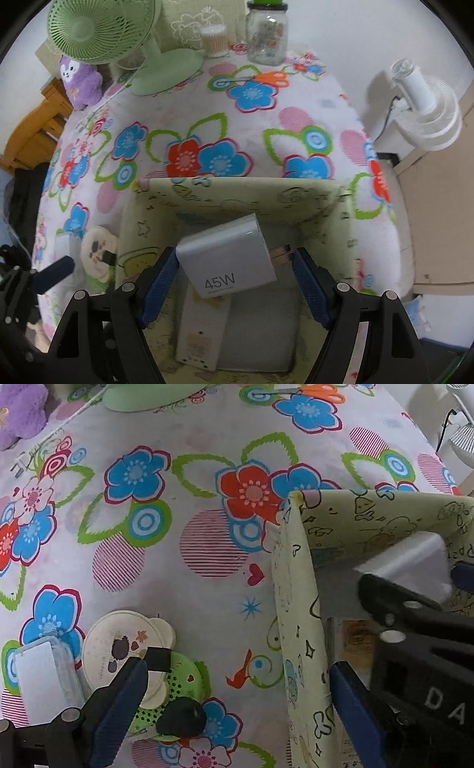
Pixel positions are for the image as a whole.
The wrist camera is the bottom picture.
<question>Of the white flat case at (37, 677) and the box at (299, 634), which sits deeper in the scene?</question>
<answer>white flat case</answer>
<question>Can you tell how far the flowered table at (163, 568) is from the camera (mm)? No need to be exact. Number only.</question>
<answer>224</answer>
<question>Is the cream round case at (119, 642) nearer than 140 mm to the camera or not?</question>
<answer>no</answer>
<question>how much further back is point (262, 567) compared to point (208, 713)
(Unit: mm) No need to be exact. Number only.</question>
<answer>36</answer>
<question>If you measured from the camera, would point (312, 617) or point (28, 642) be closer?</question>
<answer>point (312, 617)</answer>
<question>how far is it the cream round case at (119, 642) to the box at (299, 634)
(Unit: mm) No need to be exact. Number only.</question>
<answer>140</answer>
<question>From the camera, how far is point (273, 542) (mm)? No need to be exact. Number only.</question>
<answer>229</answer>
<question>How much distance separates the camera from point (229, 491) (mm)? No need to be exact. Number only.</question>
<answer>247</answer>
